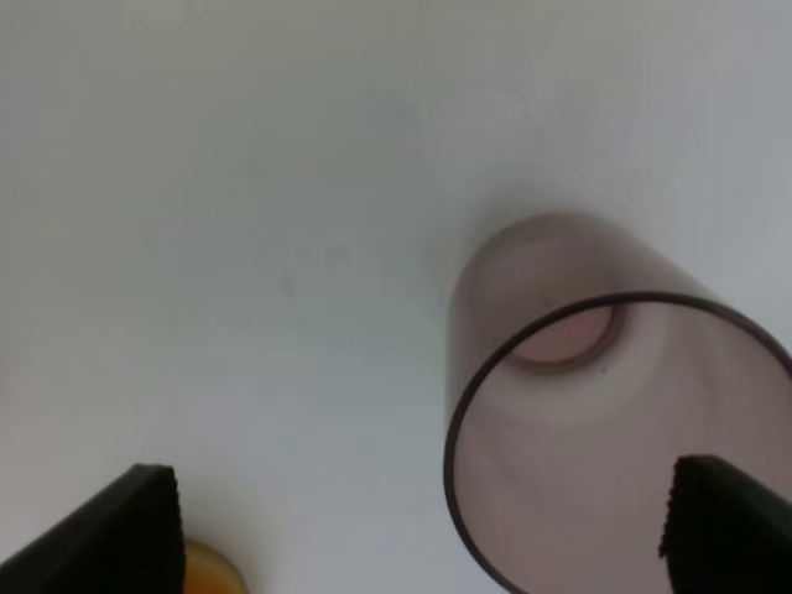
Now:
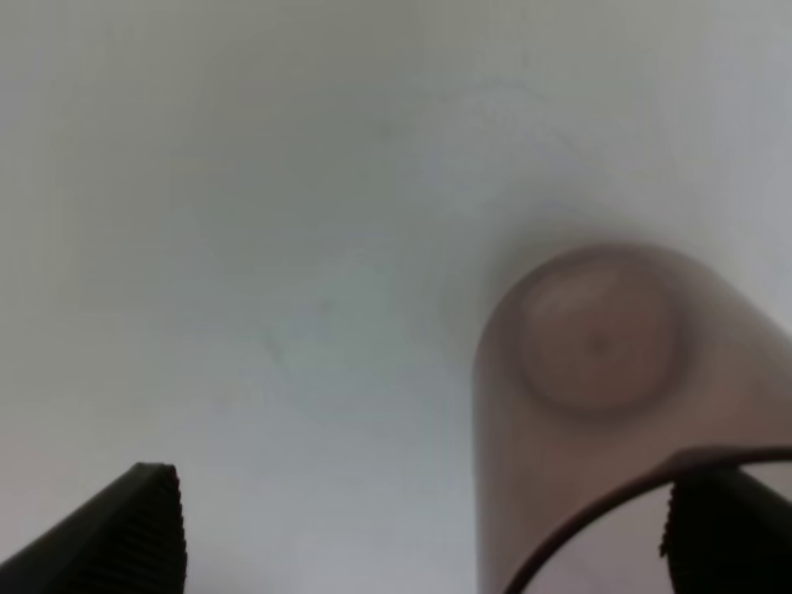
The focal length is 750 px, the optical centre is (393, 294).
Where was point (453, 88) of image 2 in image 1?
[460, 72]
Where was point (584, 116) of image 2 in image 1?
[563, 105]
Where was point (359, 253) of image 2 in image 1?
[369, 203]
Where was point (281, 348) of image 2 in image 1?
[293, 281]
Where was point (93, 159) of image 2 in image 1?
[154, 102]
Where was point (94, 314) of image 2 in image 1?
[135, 238]
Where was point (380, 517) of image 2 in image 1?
[360, 441]
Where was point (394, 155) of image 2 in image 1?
[406, 122]
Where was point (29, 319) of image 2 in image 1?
[76, 238]
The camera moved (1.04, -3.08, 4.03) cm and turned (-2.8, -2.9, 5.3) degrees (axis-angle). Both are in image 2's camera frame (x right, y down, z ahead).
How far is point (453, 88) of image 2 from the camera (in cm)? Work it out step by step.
Match in image 1: (460, 72)
Lens distortion: small
Without the rotation = (460, 72) rotated by (2.8, 2.9, -5.3) degrees = (477, 23)
Disparity in y = 23 - 88 = -65 px
Pixels from centre = 23 - 294 = -271 px
Depth = (focal length × move down - pixels from centre × move ahead) / disparity = (750 × (-3.08) - (-271) × 4.03) / (-65) = (-2310 - (-1092.13)) / (-65) = -1217.87 / (-65) = 18.7 cm
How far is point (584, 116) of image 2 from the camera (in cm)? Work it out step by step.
Match in image 1: (563, 105)
Lens distortion: small
Without the rotation = (563, 105) rotated by (2.8, 2.9, -5.3) degrees = (586, 46)
Disparity in y = 46 - 116 = -70 px
Pixels from centre = 46 - 294 = -248 px
Depth = (focal length × move down - pixels from centre × move ahead) / disparity = (750 × (-3.08) - (-248) × 4.03) / (-70) = (-2310 - (-999.44)) / (-70) = -1310.56 / (-70) = 18.7 cm
